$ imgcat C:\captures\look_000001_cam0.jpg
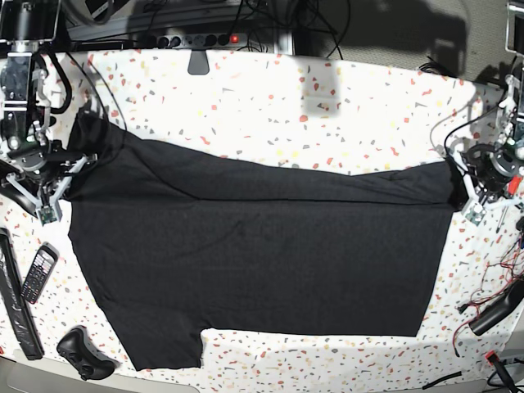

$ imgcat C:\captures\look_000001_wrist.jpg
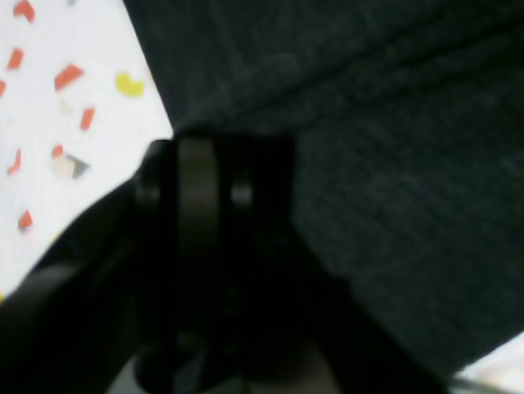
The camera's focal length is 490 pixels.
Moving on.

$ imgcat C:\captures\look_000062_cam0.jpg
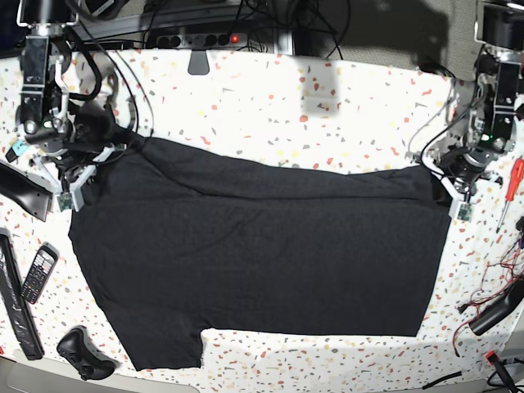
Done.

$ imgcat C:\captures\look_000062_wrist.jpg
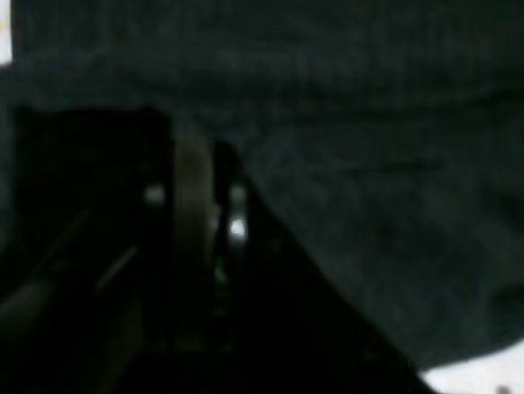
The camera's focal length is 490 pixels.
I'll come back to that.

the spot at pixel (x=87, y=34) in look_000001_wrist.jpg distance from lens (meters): 0.16
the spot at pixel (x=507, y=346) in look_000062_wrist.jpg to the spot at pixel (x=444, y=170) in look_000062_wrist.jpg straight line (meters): 0.04
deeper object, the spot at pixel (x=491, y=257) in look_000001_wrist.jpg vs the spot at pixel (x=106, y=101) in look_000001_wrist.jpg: spot at pixel (x=106, y=101) in look_000001_wrist.jpg
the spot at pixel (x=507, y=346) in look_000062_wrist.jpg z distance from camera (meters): 0.12
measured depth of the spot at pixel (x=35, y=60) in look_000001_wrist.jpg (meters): 0.17
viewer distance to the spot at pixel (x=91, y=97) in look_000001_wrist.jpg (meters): 0.16
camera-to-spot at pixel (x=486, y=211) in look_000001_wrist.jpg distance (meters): 0.12
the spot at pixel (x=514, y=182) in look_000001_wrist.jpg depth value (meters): 0.12
